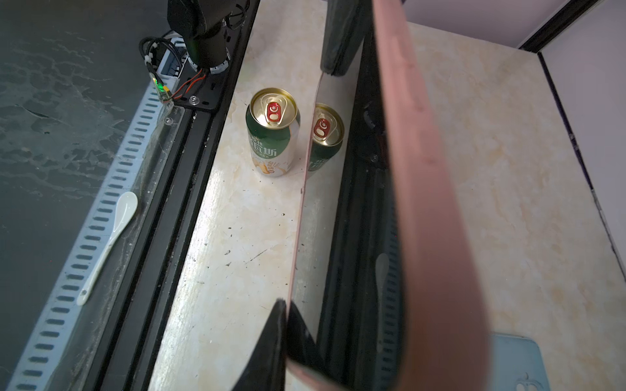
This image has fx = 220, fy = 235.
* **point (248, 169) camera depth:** 34.1 centimetres
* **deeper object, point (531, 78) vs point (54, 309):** Point (531, 78)
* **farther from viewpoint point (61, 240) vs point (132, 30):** Point (132, 30)
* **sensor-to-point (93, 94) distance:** 34.3 centimetres
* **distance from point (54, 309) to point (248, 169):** 26.6 centimetres
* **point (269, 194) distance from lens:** 33.2 centimetres
